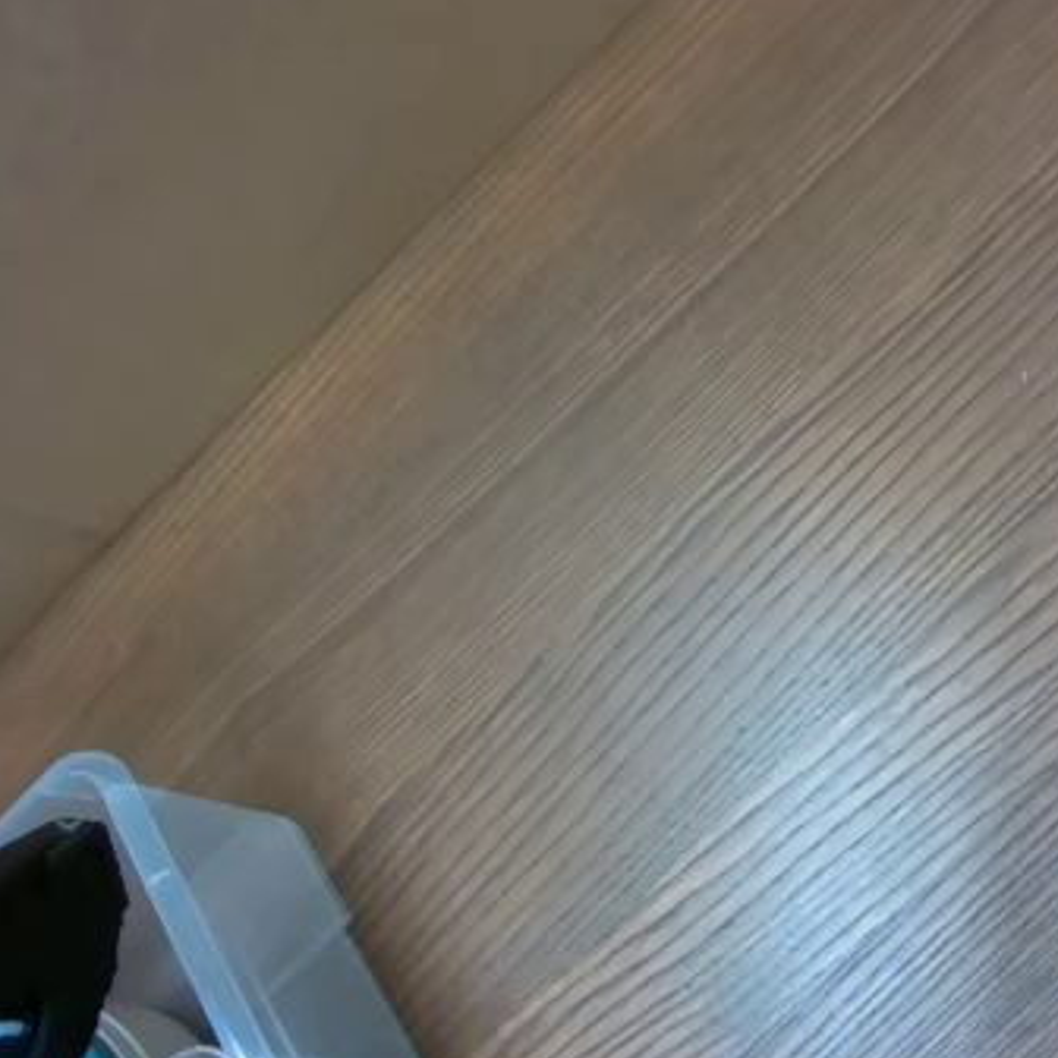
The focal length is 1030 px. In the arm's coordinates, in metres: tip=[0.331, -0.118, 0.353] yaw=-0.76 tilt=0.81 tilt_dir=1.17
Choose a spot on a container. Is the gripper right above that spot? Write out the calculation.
Container: pixel (237, 961)
Going straight down, the gripper lands at: (900, 846)
Gap right in the image ≈ -0.234 m
Gap up in the image ≈ -0.042 m
Image right, in the arm's axes = (cos(yaw), sin(yaw)) = (cos(-0.76), sin(-0.76)) = (0.725, -0.689)
Image up, in the arm's axes = (-sin(yaw), cos(yaw)) = (0.689, 0.725)
Move = gap right * image right + gap up * image up = -0.234 * (0.725, -0.689) + (-0.042) * (0.689, 0.725) = (-0.199, 0.131) m
New position = tip + move = (0.331, -0.118) + (-0.199, 0.131) = (0.132, 0.013) m
Distance to move = sqrt((-0.199)^2 + 0.131^2) = 0.238 m
Lined up (within 0.02 m)? 0.238 >= 0.02, so no
